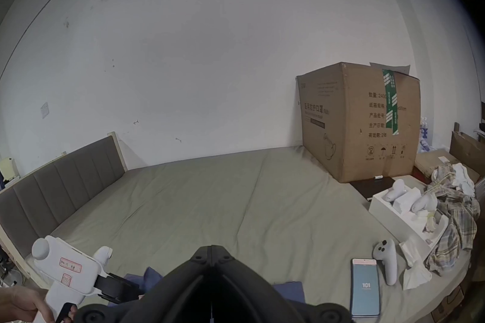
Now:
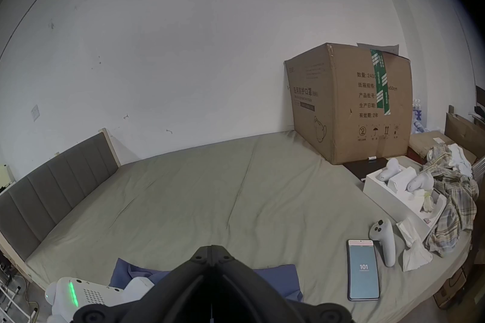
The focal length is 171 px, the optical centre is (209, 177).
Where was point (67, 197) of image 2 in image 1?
[72, 197]
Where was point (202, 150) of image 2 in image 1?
[211, 161]
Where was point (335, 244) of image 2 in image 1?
[340, 263]
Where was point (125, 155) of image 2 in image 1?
[133, 161]
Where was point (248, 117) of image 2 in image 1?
[258, 130]
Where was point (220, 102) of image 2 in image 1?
[231, 114]
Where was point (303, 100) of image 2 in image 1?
[314, 116]
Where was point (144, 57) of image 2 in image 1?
[158, 64]
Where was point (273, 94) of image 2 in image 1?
[284, 109]
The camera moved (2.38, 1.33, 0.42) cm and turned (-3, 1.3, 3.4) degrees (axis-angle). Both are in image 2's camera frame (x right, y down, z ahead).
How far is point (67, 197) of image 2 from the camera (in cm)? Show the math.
In image 1: (72, 197)
Lens distortion: too large to triangulate
Depth by eye ≈ 86.1 cm
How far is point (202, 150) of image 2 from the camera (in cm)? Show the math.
In image 1: (211, 161)
Lens distortion: small
With the camera's turn undone = (211, 161) rotated by (3, -1.3, -3.4) degrees = (206, 152)
Shift in x = 206 − 202 = 4 px, too small to triangulate
Depth by eye ≈ 113.8 cm
